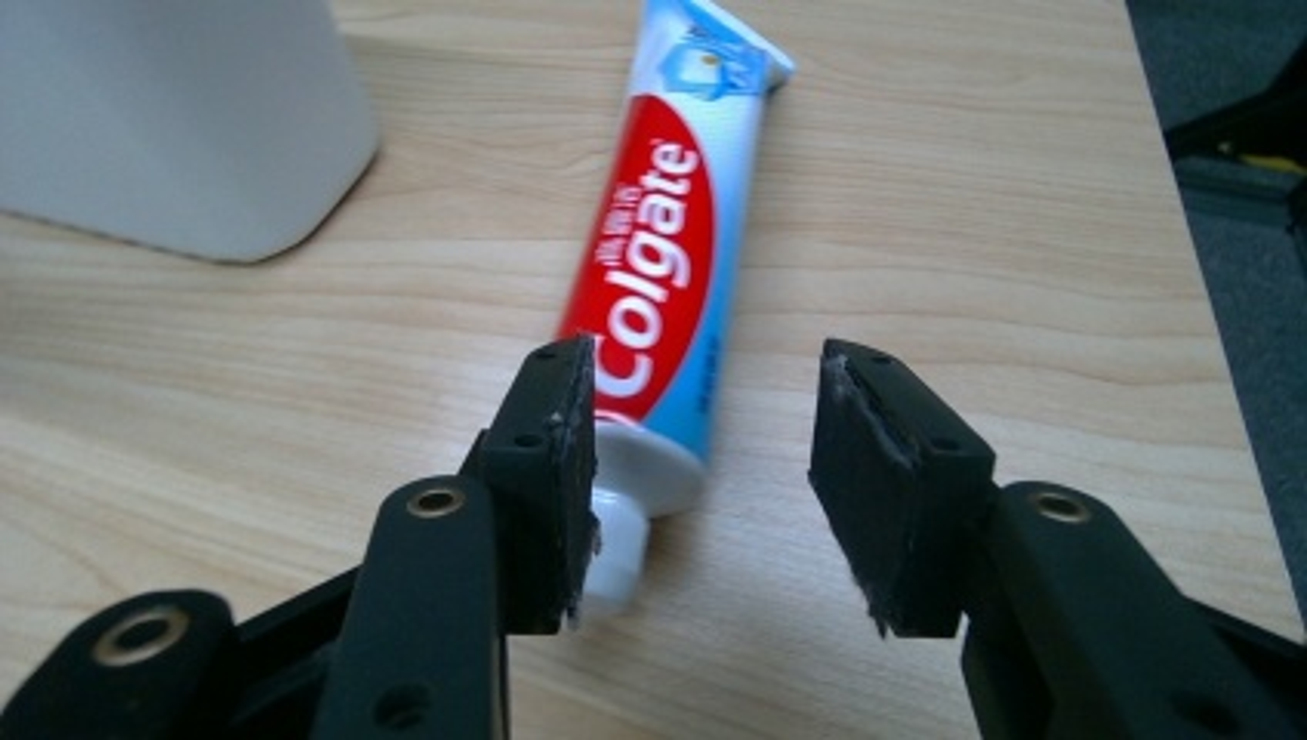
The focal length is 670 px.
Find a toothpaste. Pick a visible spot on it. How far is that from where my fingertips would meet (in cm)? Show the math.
Where the fingertips would meet: pixel (705, 408), depth ≈ 11.2 cm
Toothpaste: pixel (655, 275), depth ≈ 13.5 cm
Ahead = object depth - fingertip depth = 13.5 - 11.2 = 2.3 cm
Right of the fingertips ≈ -0.8 cm
Down from the fingertips ≈ -2.5 cm
Distance = √(ahead² + right² + down²) = √(2.3² + (-0.8)² + (-2.5)²) = 3.5 cm
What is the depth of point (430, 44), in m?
0.257
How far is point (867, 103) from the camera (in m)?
0.225
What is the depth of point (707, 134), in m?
0.161
